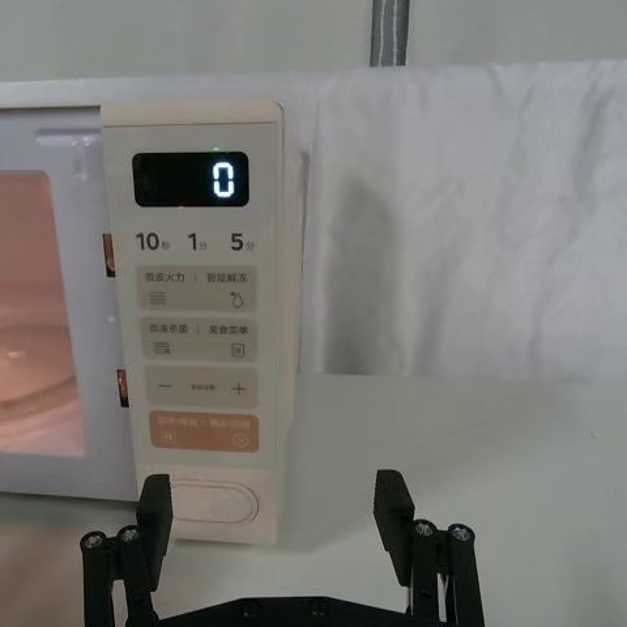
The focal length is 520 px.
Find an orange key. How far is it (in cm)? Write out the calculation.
Position in the image: (204, 433)
Edges: (150, 429), (258, 434)
Size in pixels = √((258 − 150)² + (434 − 429)²) = 108 px
Real size ≈ 5.8 cm
Distance from the camera = focal length × real size / size in pixels = 520 × 5.8 / 108 = 27.9 cm
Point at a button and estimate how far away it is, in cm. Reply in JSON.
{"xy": [212, 504], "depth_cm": 29.1}
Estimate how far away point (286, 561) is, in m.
0.305
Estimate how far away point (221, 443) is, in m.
0.276
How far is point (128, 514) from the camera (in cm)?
33.8
